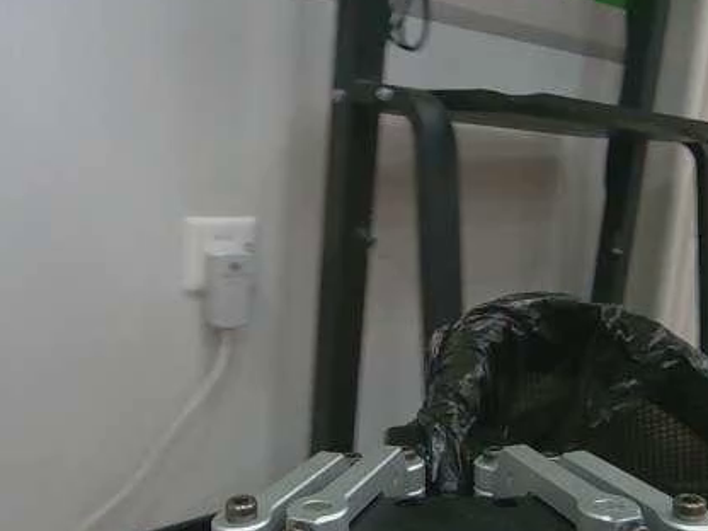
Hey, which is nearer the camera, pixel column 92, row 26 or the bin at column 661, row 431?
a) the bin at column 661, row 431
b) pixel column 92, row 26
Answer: a) the bin at column 661, row 431
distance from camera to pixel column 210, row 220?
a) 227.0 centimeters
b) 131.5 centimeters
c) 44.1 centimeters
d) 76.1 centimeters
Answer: d) 76.1 centimeters
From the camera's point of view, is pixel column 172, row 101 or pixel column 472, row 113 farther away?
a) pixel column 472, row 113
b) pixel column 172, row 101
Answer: b) pixel column 172, row 101
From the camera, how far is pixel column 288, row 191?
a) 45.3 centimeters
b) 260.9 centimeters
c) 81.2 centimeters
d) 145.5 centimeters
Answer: c) 81.2 centimeters
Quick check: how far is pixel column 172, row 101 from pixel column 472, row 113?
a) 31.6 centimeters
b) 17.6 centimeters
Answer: a) 31.6 centimeters
